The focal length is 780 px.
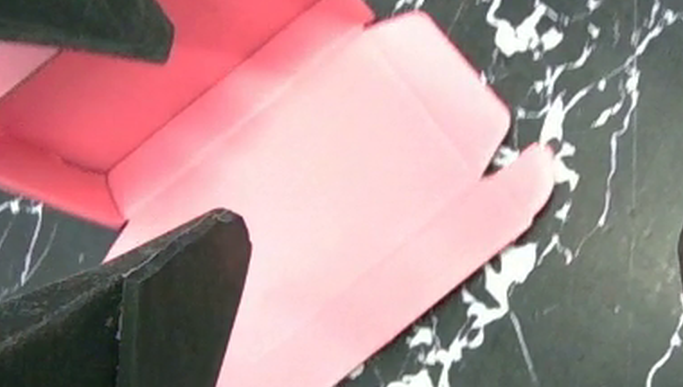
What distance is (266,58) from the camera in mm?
312

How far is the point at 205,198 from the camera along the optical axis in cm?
31.0

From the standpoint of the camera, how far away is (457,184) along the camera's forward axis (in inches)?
10.72

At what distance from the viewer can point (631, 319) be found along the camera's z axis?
0.240 metres

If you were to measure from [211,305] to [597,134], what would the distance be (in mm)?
165

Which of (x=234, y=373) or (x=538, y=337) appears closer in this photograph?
(x=538, y=337)

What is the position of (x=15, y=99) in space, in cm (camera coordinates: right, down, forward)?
(-10.2, -3.1, 27.2)

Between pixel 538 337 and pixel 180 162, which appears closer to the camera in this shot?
pixel 538 337

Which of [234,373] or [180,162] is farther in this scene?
[180,162]

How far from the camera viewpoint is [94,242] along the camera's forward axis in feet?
1.077

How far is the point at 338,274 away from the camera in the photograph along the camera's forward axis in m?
0.281

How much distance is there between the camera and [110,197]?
324mm

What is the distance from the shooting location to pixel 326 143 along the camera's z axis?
29.5cm

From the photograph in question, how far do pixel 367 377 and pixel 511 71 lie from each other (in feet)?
0.386

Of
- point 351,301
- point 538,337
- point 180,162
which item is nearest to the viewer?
point 538,337

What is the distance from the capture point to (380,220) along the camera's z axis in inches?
11.02

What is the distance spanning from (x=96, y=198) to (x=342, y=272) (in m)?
0.099

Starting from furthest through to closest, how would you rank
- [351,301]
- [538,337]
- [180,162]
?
[180,162]
[351,301]
[538,337]

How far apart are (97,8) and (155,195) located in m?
0.101

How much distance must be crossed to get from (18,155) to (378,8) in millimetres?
134

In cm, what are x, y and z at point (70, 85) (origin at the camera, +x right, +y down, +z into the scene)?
(-8.8, -3.7, 28.0)

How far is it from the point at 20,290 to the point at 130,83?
0.099m

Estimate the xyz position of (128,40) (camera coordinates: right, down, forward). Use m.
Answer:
(-0.060, -0.045, 0.239)
